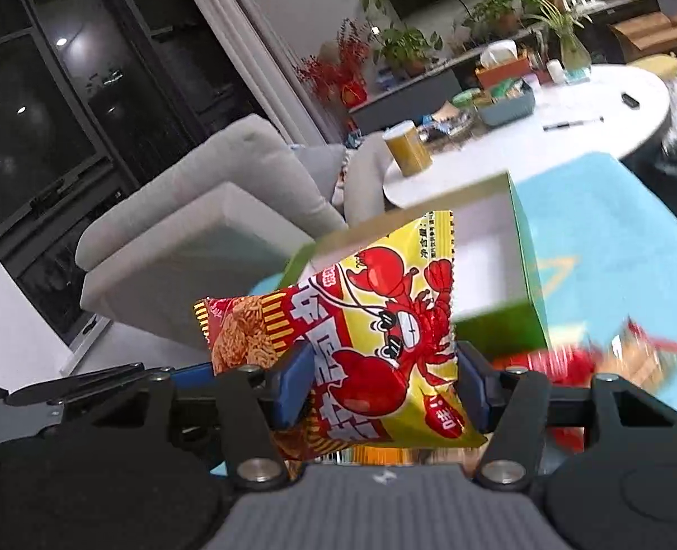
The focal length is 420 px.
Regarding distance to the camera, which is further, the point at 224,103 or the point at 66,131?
the point at 224,103

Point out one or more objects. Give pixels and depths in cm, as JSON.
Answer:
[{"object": "turquoise table cover", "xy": [657, 282], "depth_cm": 25.8}, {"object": "grey sofa", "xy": [198, 226], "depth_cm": 61.9}]

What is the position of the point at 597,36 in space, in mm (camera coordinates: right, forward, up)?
(1403, 1681, 1311)

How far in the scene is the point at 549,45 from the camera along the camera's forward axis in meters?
1.016

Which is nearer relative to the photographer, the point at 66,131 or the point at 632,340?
the point at 632,340

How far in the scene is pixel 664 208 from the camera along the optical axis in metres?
0.305

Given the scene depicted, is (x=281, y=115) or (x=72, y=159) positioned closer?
(x=72, y=159)

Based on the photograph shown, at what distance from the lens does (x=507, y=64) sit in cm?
103.9

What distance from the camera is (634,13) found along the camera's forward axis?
150.7 cm

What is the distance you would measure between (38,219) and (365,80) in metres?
1.980

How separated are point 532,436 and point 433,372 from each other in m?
0.062

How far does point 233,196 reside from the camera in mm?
622

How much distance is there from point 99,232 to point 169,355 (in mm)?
664

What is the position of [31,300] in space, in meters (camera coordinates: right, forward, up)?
(-0.958, 1.031, -0.092)

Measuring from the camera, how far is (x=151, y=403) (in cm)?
8.1

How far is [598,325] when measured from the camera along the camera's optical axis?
269 mm

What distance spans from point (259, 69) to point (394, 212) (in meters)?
2.105

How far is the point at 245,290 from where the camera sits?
77.7 centimetres
